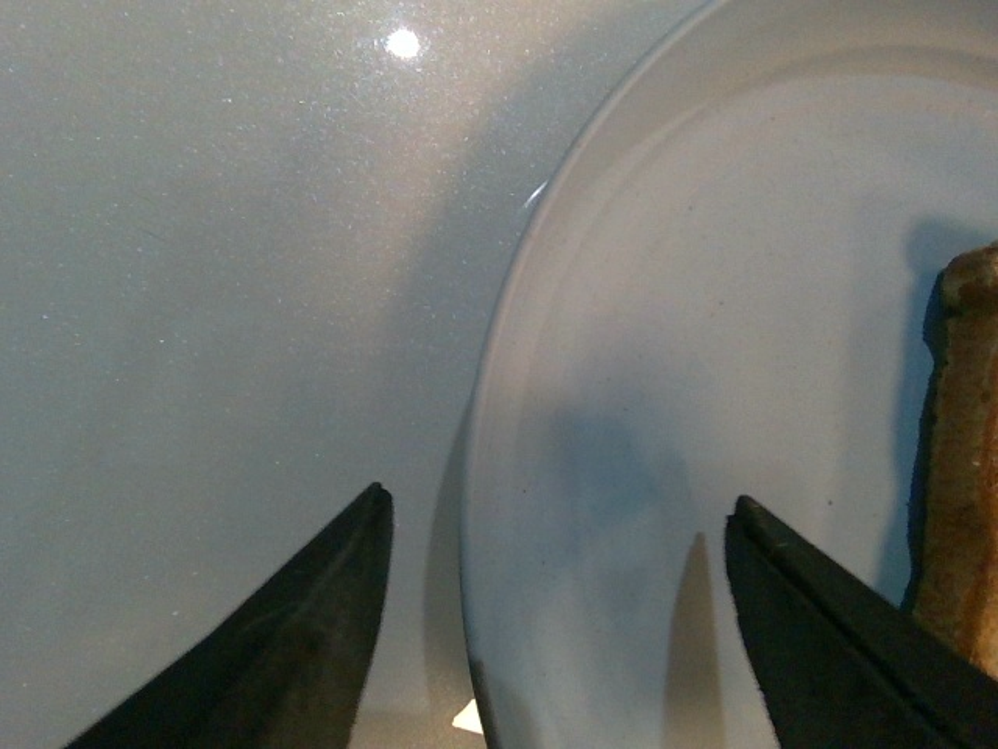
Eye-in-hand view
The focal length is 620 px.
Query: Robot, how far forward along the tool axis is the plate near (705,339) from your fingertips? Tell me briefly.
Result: Something like 0.024 m.
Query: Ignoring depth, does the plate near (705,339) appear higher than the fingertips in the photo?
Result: Yes.
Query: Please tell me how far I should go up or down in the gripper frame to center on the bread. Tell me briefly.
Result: Estimate: 0.014 m down.
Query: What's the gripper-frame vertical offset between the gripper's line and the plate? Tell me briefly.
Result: 0.020 m up in the wrist view.
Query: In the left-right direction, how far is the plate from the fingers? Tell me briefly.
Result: Something like 0.029 m to the right.
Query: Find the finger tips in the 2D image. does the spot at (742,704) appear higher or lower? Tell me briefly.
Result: In the 2D image, the spot at (742,704) appears lower than the finger tips.
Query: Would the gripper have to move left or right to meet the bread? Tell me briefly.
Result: Right, I think.
